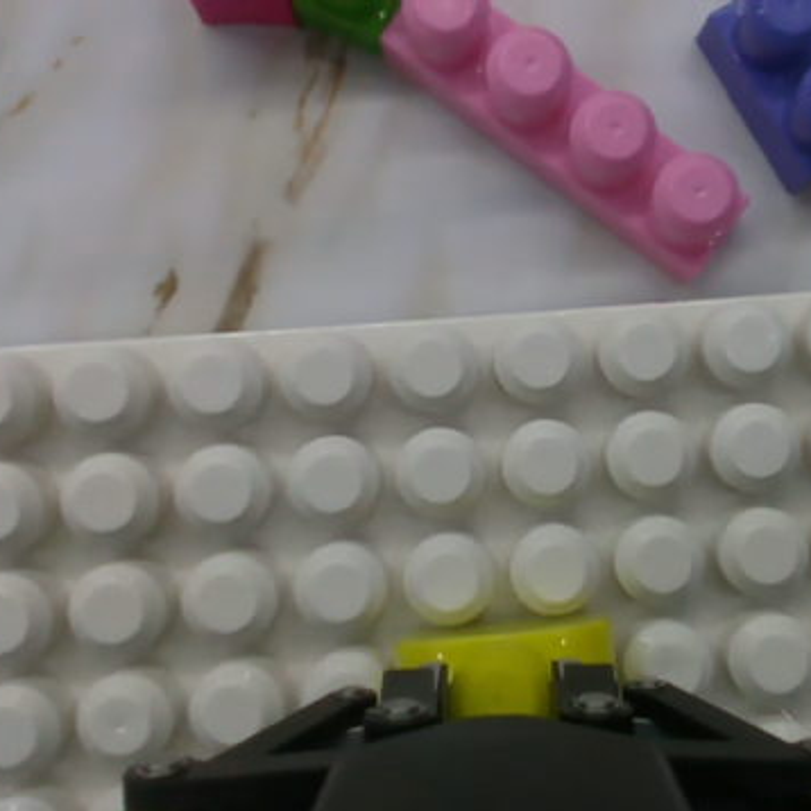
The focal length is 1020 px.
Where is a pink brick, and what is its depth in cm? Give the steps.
Position in the image: (492, 64)
Opposite edges: (528, 169), (594, 82)
Size in the image = √((594 − 528)² + (169 − 82)²) = 109 px
Real size ≈ 3.4 cm
Depth = focal length × real size ÷ size in the image = 1020 × 3.4 ÷ 109 = 31.8 cm
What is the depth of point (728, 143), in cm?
35.2
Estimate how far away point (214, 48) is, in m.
0.341
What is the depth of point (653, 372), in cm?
30.0
